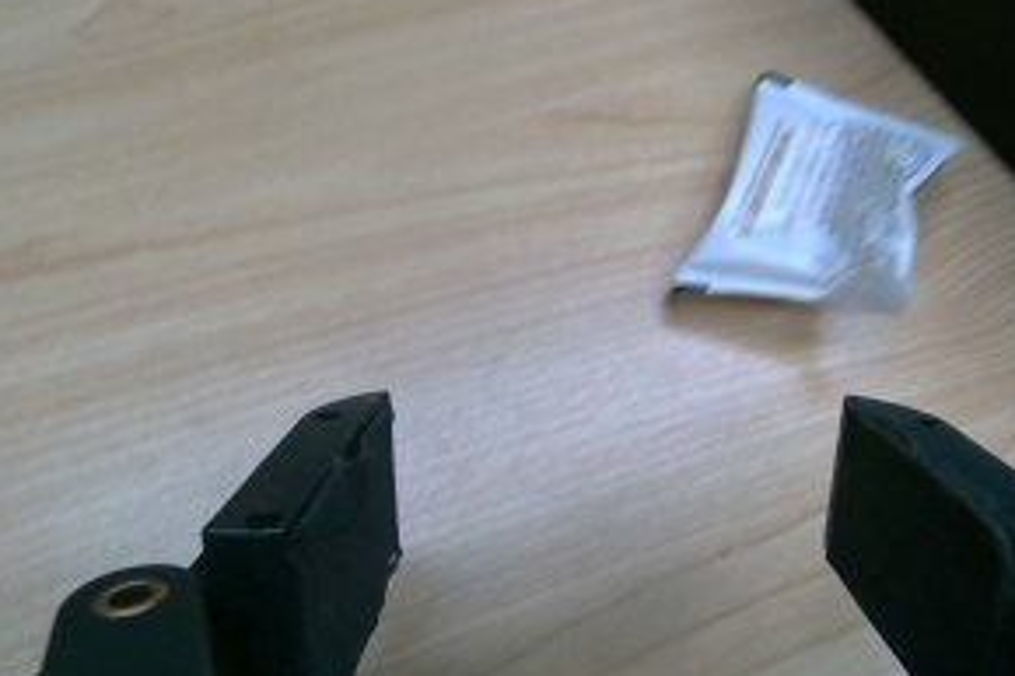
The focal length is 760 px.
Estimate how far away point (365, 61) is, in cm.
16.7
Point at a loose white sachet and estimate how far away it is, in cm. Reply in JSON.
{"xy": [813, 197], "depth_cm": 15.0}
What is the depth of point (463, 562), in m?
0.121
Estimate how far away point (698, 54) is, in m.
0.179
